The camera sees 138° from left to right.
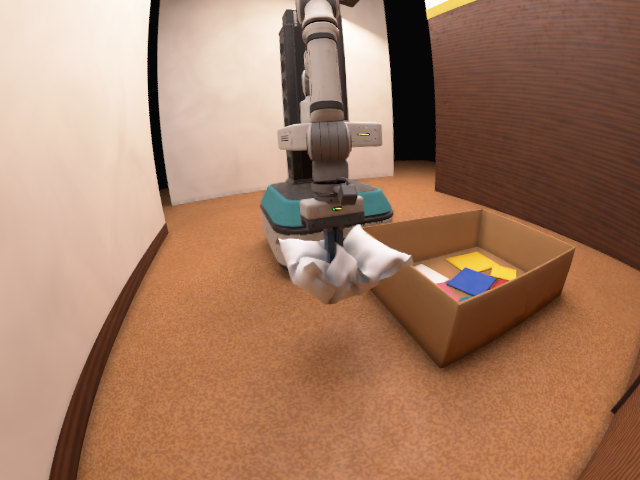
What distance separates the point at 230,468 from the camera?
1.020ft

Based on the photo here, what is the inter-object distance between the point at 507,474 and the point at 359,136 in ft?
3.234

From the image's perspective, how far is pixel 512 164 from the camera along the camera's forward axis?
1.352 metres

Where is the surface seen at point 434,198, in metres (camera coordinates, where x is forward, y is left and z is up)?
(1.899, -0.880, 0.319)

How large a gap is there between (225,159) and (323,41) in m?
2.119

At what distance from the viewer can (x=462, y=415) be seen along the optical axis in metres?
0.375

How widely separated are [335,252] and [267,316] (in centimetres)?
33.7

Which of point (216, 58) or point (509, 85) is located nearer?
point (509, 85)

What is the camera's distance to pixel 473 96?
1.487m

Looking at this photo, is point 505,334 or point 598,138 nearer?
point 505,334

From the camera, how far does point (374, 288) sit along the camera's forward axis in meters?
0.784

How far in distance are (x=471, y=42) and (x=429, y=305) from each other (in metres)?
1.932

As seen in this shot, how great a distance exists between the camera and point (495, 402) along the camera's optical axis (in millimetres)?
380

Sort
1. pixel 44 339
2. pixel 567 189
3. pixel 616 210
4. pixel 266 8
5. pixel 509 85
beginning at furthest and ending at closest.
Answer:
pixel 266 8
pixel 509 85
pixel 567 189
pixel 616 210
pixel 44 339

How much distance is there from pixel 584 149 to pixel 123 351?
6.941 ft

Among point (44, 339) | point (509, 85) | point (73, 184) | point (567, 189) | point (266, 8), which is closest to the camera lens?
point (44, 339)

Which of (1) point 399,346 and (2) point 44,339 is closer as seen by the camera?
(2) point 44,339

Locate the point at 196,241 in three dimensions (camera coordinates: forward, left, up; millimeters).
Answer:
(1317, 659, -8)

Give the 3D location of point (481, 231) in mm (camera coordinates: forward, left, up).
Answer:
(1004, -697, 37)

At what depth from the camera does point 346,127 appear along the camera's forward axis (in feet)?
1.361

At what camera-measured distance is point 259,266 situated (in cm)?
101.7

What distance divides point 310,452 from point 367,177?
9.029 feet

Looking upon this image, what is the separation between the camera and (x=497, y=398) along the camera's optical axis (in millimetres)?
387
